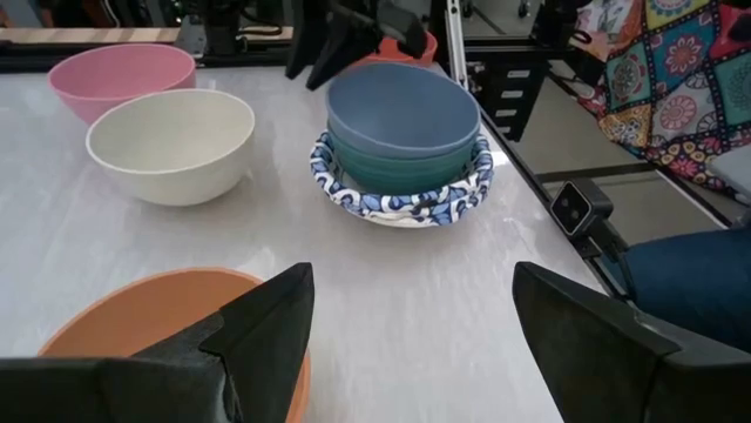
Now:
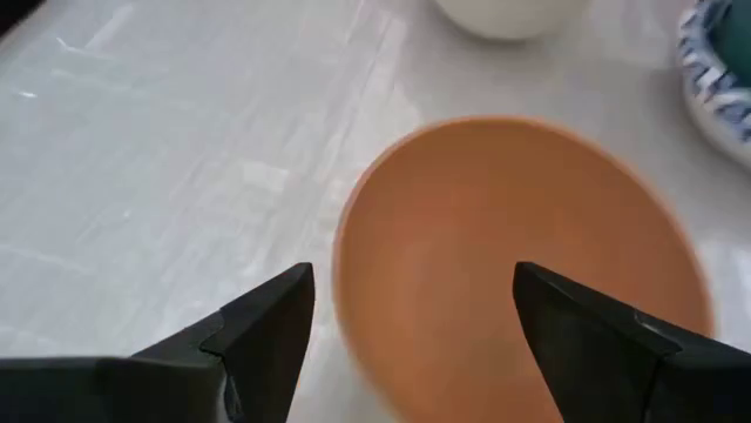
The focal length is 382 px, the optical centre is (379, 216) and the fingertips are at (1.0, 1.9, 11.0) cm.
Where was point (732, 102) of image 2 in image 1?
[344, 196]
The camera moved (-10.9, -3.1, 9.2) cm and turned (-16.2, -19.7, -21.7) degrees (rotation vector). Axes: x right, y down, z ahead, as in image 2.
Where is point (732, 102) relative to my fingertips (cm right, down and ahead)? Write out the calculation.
In image 1: (344, 196)
Lens distortion: small
With the camera's turn undone = (344, 196) rotated by (16.2, 19.7, 21.7) degrees = (510, 96)
Shift in x = 510 - 732 = -222 px
Pixels from centre = 510 - 379 = 131 px
Depth = (focal length · move right - pixels from centre · move ahead) / shift = (382 · (-10.9) - 131 · 9.2) / (-222) = (-4163.8 - 1205.2) / (-222) = -5369 / (-222) = 24.2 cm
Right of the camera ≈ 22.7 cm
Down from the camera ≈ -7.3 cm
From the fingertips = (right, down, depth) - fingertips = (22.7, -7.3, 24.2) - (1.0, 1.9, 11.0) = (21.7, -9.2, 13.2) cm
Would the fingertips close on that exact spot? no
